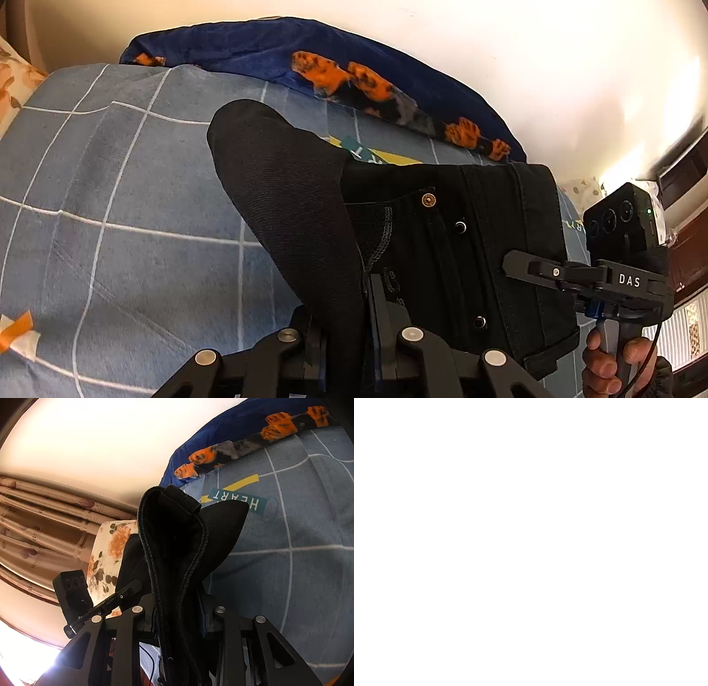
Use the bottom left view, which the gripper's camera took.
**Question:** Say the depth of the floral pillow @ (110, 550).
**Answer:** 26.9 inches.

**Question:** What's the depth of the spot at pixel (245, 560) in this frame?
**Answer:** 6.6 inches.

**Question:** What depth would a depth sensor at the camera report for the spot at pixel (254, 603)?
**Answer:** 5.4 inches.

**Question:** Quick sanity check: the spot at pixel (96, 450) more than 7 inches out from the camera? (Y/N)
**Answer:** Y.

